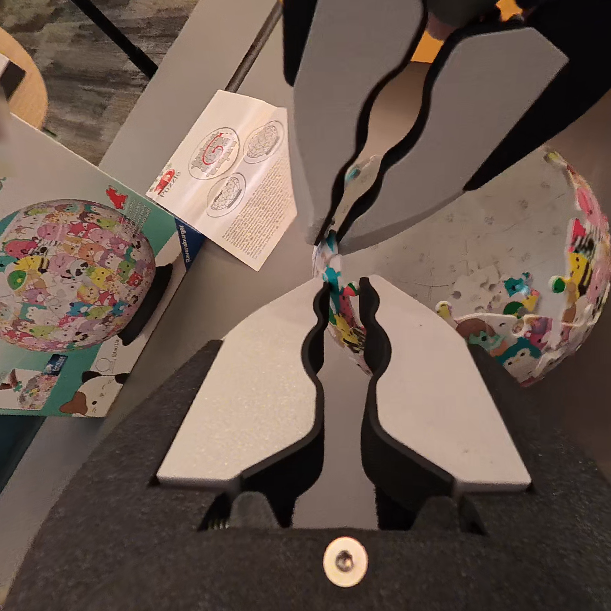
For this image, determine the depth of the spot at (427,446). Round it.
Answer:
7 cm
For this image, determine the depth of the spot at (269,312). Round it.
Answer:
11 cm
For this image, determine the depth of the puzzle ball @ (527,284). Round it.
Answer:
12 cm
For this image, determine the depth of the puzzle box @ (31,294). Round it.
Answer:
28 cm
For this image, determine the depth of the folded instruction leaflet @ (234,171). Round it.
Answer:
38 cm
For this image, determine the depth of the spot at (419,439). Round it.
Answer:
7 cm
